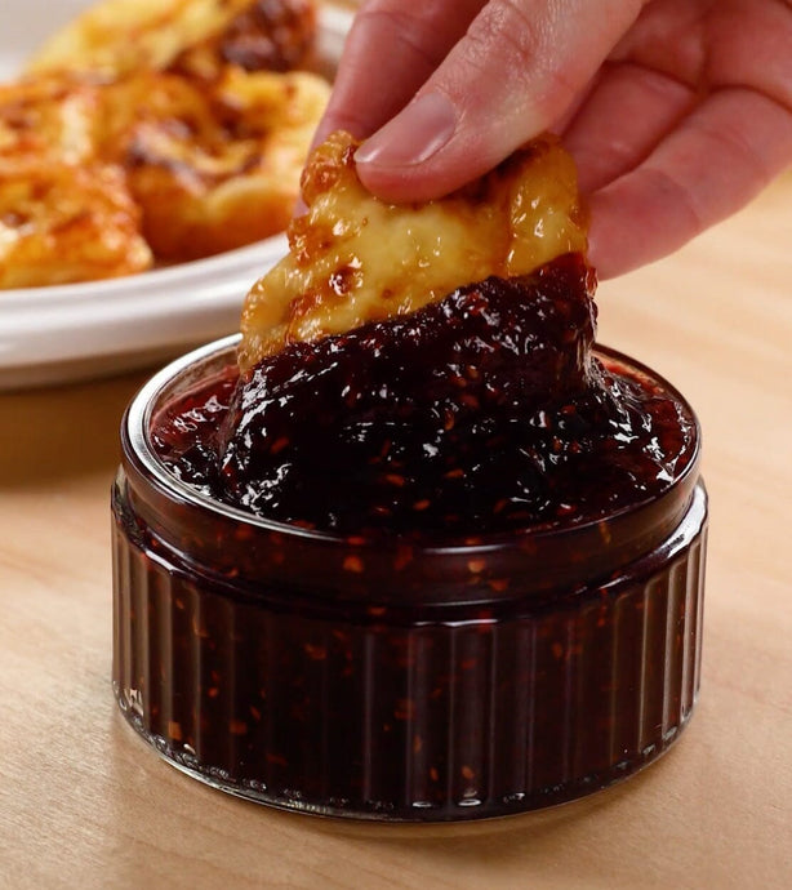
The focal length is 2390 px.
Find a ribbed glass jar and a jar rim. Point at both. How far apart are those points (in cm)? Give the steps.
Ribbed glass jar: at (401, 642), depth ≈ 32.8 cm
Jar rim: at (432, 542), depth ≈ 32.3 cm
Gap across the image ≈ 1.5 cm
Depth gap = 32.8 - 32.3 = 0.5 cm
Total distance = √(gap across the image² + depth gap²) = √(1.5² + 0.5²) = 1.6 cm
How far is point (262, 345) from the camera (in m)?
0.357
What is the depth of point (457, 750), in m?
0.335
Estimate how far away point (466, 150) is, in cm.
35.0
